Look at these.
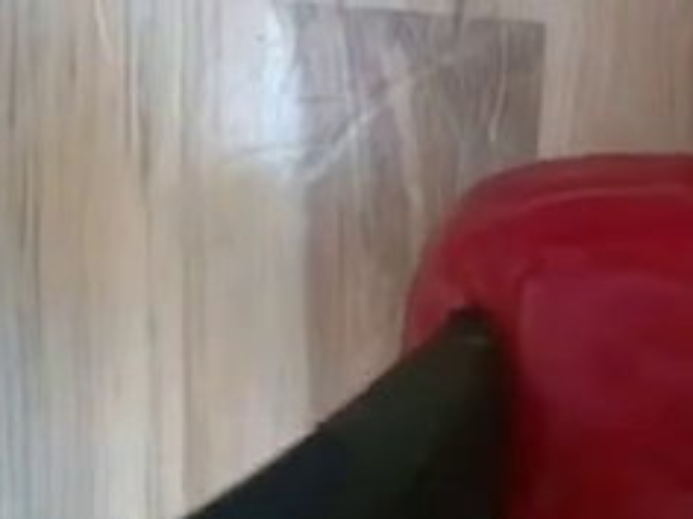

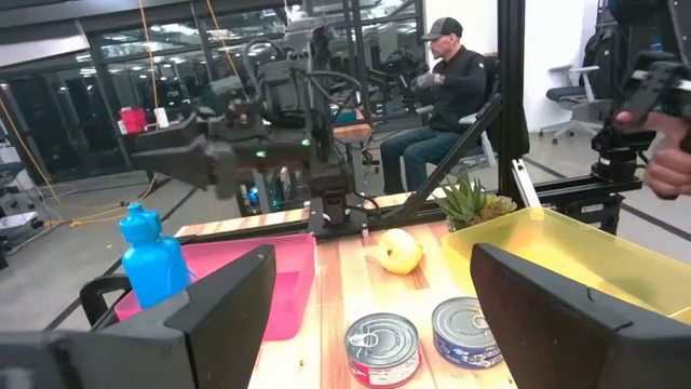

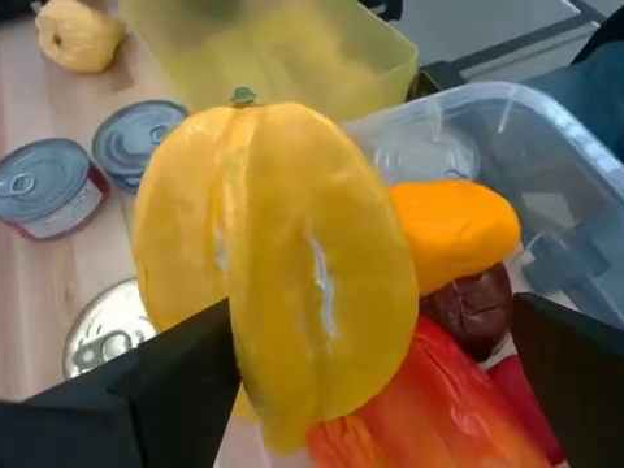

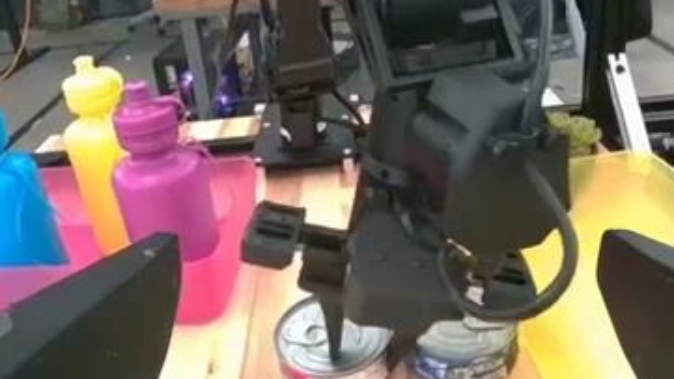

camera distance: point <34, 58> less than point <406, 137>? No
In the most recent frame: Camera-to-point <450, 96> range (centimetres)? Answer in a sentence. Relative to the camera, point <450, 96> sits at a depth of 28.4 centimetres.
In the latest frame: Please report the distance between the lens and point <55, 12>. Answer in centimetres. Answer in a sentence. Along the camera's viewing axis, point <55, 12> is 460.1 centimetres out.
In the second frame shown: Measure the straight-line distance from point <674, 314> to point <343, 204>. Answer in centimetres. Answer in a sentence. The 3D distance between point <674, 314> and point <343, 204> comes to 51.0 centimetres.
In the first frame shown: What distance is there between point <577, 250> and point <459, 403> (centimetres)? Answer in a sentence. The segment joining point <577, 250> and point <459, 403> has a length of 2.5 centimetres.
